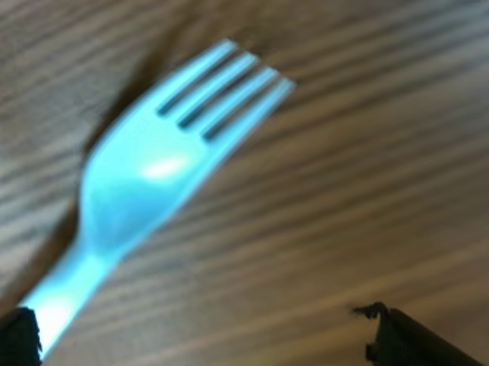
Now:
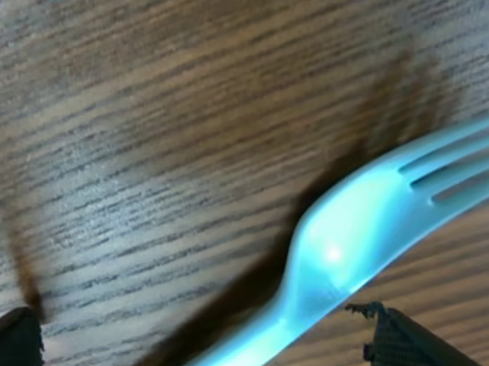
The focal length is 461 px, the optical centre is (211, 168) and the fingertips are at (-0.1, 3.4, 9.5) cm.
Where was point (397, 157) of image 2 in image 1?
[154, 100]
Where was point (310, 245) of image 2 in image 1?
[95, 188]
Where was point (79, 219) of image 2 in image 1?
out of view
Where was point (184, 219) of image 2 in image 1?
out of view
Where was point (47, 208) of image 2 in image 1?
out of view
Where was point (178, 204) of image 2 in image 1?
out of view
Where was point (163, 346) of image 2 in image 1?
[9, 290]
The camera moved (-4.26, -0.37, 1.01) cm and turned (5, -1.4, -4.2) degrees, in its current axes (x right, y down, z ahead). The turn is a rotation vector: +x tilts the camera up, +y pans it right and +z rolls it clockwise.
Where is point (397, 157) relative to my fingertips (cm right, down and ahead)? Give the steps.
Match in image 1: (154, 100)
Lens distortion: small
Without the rotation = (154, 100) rotated by (-5, 1.4, 4.2) degrees = (169, 137)
Shift in x = 169 - 397 = -228 px
Pixels from centre = 169 - 211 = -42 px
Depth = (focal length * move right - pixels from centre * move ahead) / shift = (461 * (-4.26) - (-42) * 1.01) / (-228) = (-1963.86 - (-42.42)) / (-228) = -1921.44 / (-228) = 8.4 cm
Right of the camera = (x - centre x) * depth / focal length = (397 - 211) * 8.4 / 461 = 3.4 cm
Down from the camera = (y - centre y) * depth / focal length = (157 - 168) * 8.4 / 461 = -0.2 cm
From the fingertips = (right, down, depth) - fingertips = (3.4, -0.2, 8.4) - (-0.1, 3.4, 9.5) = (3.5, -3.6, -1.1) cm
Between the fingers? no
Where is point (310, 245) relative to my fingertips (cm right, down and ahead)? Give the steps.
Match in image 1: (95, 188)
Lens distortion: small
Without the rotation = (95, 188) rotated by (-5, 1.4, 4.2) degrees = (104, 220)
Shift in x = 104 - 310 = -206 px
Pixels from centre = 104 - 211 = -107 px
Depth = (focal length * move right - pixels from centre * move ahead) / shift = (461 * (-4.26) - (-107) * 1.01) / (-206) = (-1963.86 - (-108.07)) / (-206) = -1855.79 / (-206) = 9.0 cm
Right of the camera = (x - centre x) * depth / focal length = (310 - 211) * 9.0 / 461 = 1.9 cm
Down from the camera = (y - centre y) * depth / focal length = (245 - 168) * 9.0 / 461 = 1.5 cm
From the fingertips = (right, down, depth) - fingertips = (1.9, 1.5, 9.0) - (-0.1, 3.4, 9.5) = (2.0, -1.9, -0.5) cm
Between the fingers? no
